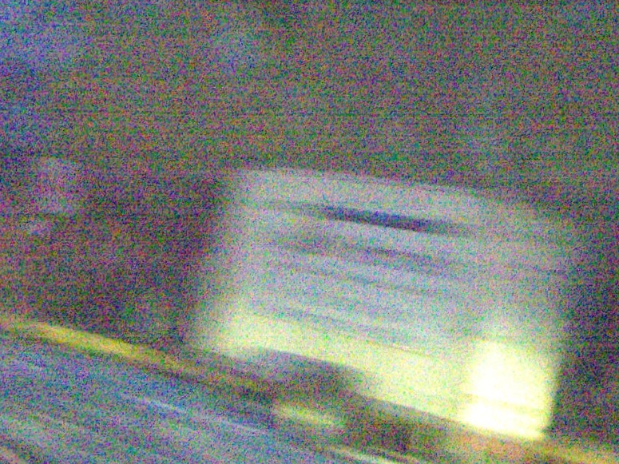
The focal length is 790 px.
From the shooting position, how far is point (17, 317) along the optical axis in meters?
12.9

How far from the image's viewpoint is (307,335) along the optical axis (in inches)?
281

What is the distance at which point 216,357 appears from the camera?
7764 mm

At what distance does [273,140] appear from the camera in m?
10.2

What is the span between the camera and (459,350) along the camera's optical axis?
6178 millimetres

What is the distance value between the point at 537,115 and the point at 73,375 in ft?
19.5

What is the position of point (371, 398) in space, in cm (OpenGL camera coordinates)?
(52, -133, -652)

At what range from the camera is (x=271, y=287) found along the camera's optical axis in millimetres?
7504

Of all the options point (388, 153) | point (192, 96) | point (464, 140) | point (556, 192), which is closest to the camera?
point (556, 192)

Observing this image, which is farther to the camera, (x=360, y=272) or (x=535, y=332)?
(x=360, y=272)

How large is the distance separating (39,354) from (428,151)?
5775 mm

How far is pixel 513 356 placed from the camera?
20.0 ft

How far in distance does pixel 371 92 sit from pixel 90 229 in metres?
4.99

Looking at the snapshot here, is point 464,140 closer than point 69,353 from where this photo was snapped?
Yes

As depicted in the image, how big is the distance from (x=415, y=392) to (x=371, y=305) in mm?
846

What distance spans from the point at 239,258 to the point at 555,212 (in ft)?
10.1

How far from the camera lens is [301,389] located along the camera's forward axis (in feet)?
23.0

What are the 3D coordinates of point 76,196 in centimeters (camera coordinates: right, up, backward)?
(-335, 48, -1241)

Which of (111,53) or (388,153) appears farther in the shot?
(111,53)

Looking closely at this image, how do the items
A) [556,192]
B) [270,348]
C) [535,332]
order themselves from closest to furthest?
[535,332] → [270,348] → [556,192]

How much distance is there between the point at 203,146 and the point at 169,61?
1379 millimetres

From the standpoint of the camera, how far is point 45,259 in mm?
12699

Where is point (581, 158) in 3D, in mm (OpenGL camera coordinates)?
(2774, 737, -7786)
